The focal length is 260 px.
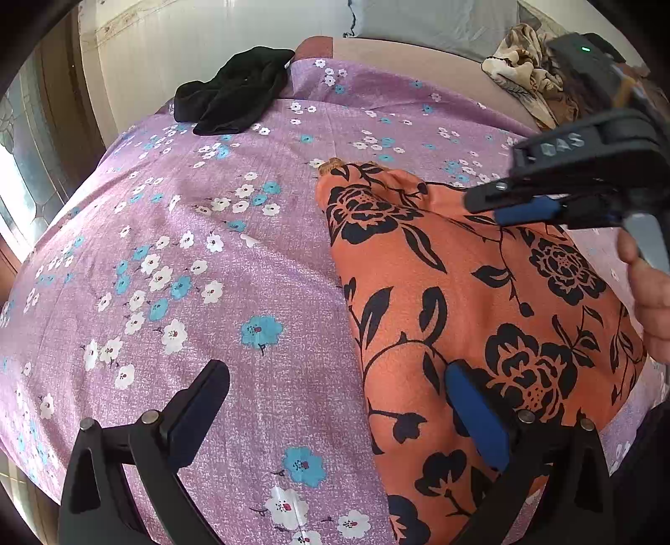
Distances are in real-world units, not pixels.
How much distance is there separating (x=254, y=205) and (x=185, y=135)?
35.1 cm

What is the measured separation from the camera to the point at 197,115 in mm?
393

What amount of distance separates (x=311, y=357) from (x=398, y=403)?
0.072 meters

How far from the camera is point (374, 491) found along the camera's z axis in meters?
0.104

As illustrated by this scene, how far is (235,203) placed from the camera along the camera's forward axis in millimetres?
250

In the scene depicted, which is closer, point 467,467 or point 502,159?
point 467,467

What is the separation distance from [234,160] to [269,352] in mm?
292

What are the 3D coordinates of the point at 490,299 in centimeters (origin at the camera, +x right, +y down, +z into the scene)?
(8.4, 0.6, 12.0)

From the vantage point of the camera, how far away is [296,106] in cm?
43.6

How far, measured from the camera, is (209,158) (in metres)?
0.329

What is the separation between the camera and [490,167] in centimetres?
34.8

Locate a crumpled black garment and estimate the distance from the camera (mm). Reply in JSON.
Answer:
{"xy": [235, 92], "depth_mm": 382}

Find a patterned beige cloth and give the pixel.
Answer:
[528, 71]

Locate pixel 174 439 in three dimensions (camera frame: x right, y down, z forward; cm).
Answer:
(-4.9, 4.6, 5.7)

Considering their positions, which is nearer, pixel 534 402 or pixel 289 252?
pixel 534 402

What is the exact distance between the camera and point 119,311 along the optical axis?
161mm

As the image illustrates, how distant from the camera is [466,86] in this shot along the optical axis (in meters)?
0.417

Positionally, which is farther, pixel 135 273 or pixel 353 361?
pixel 135 273

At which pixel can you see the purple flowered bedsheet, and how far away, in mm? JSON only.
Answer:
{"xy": [235, 260], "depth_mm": 198}

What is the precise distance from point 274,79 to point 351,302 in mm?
591
